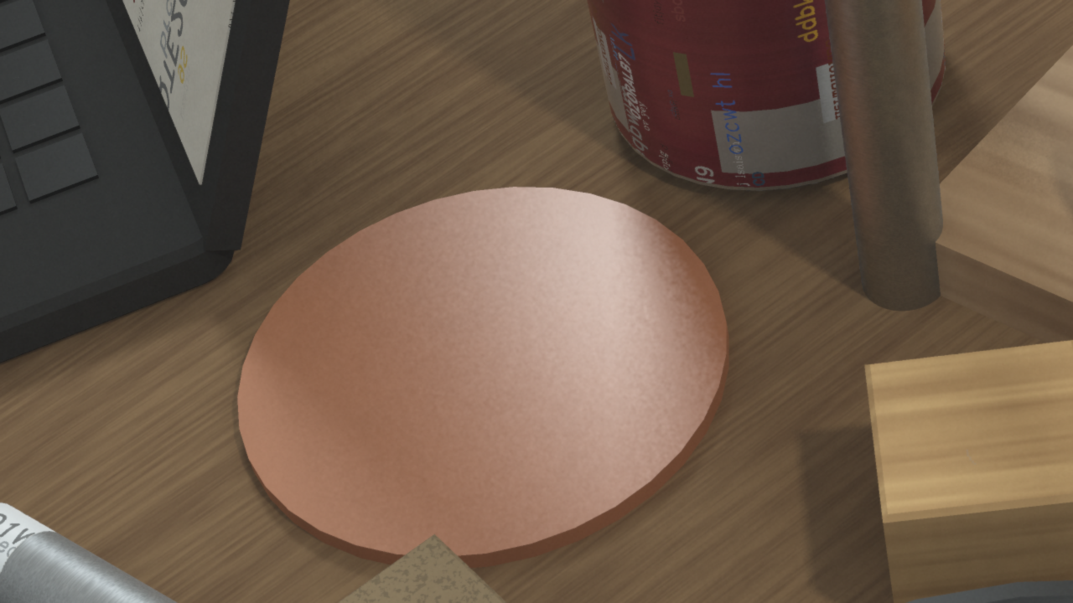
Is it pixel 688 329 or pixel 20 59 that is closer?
pixel 688 329

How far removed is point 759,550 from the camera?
475 mm

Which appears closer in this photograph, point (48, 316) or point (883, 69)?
point (883, 69)

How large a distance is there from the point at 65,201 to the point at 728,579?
0.181m

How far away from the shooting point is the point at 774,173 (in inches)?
20.97

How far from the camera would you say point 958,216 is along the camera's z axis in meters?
0.505

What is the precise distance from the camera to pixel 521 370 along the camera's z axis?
1.683ft

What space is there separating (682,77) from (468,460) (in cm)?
9.0

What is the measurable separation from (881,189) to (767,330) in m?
0.042

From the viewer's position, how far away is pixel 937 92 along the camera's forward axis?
0.546 metres

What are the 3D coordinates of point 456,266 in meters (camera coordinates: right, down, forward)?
(-0.017, -0.007, 0.537)

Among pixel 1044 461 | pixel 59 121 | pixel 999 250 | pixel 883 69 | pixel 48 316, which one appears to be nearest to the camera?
pixel 1044 461

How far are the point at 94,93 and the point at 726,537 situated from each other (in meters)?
0.197

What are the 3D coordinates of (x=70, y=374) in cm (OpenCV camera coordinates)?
(-9.9, 1.6, 54.2)

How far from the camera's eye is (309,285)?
0.541m

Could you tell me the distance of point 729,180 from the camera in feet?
1.760

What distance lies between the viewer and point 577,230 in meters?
0.538
